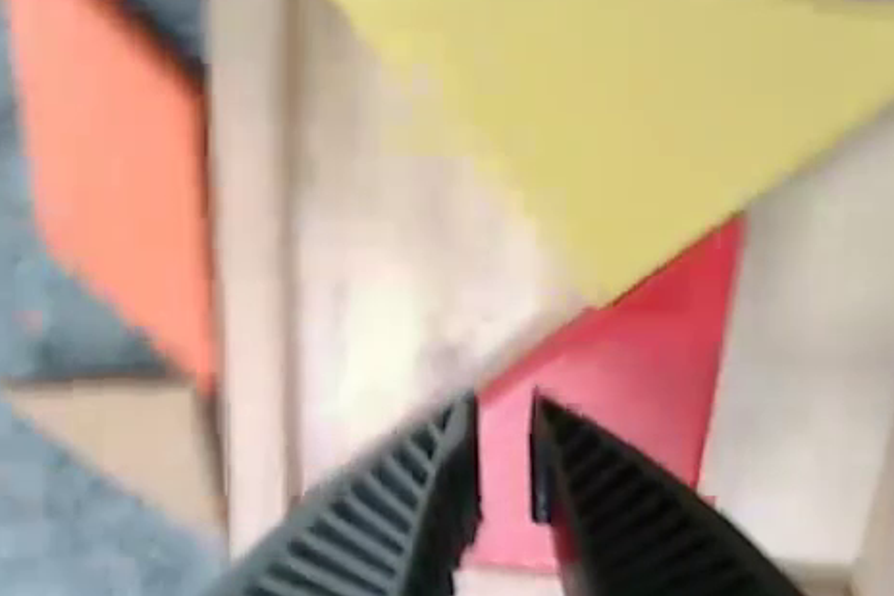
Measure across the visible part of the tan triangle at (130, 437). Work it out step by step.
True size ≈ 2.2 cm
Edge pixels: (106, 476), (172, 374)
Size in the image = √((172 − 106)² + (476 − 374)²) = 121 px
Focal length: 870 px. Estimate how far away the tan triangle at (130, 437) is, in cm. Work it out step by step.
Depth = focal length × true size ÷ size in the image = 870 × 2.2 ÷ 121 = 15.8 cm
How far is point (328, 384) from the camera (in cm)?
15.1
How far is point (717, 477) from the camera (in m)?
0.155
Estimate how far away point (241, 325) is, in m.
0.144
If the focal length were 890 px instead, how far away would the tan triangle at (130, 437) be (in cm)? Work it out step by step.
Depth = focal length × true size ÷ size in the image = 890 × 2.2 ÷ 121 = 16.2 cm
